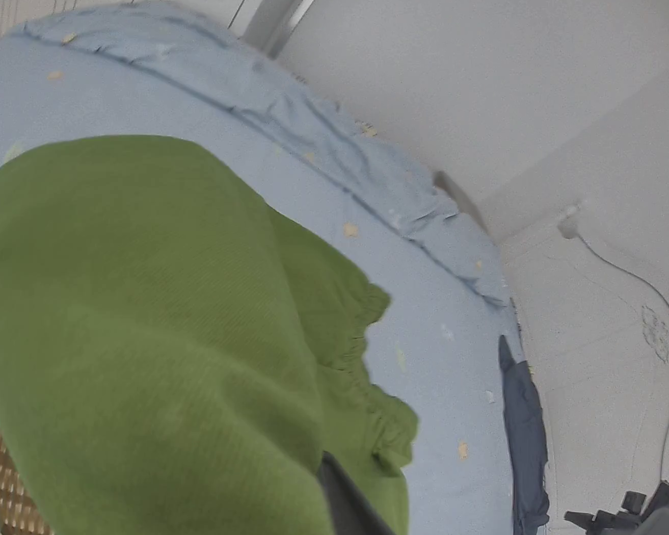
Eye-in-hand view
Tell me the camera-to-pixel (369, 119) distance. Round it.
Around 1.4 m.

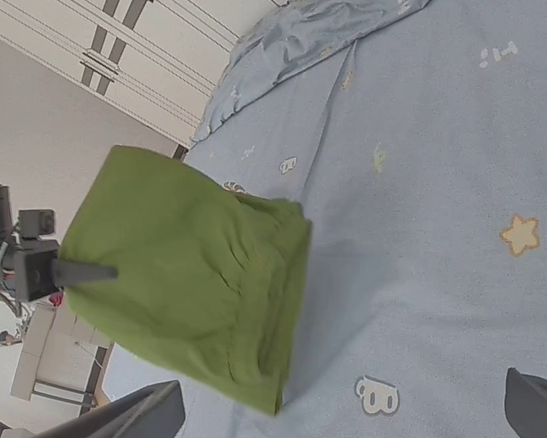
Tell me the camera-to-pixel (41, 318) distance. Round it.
Around 2.8 m.

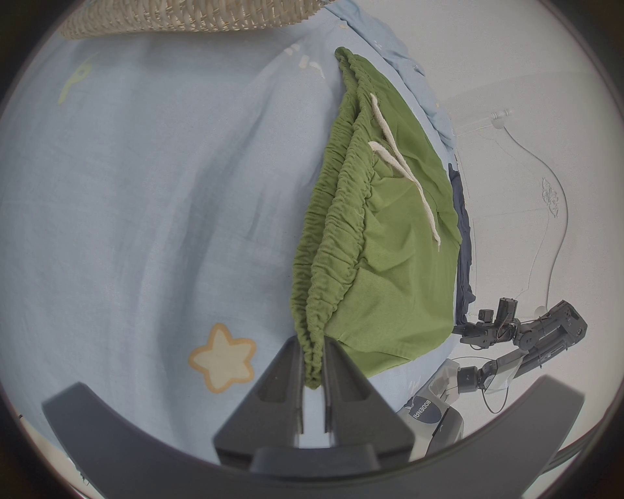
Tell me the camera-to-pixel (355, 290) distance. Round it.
Around 0.1 m.

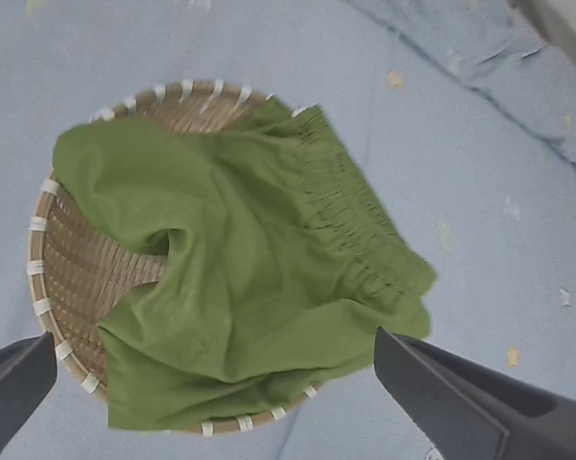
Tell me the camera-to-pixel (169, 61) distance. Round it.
Around 0.3 m.

